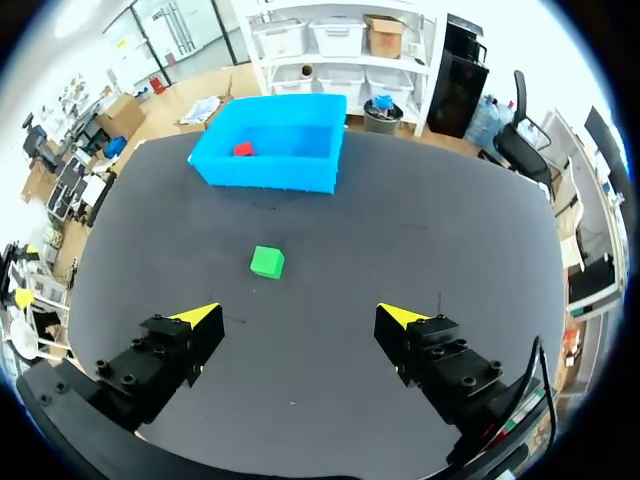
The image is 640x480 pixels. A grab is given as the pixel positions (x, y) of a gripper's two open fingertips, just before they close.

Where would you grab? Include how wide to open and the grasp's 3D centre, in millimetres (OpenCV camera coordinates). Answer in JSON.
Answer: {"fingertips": [[252, 292], [288, 238]], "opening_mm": 81, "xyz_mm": [-45, 39, 255]}

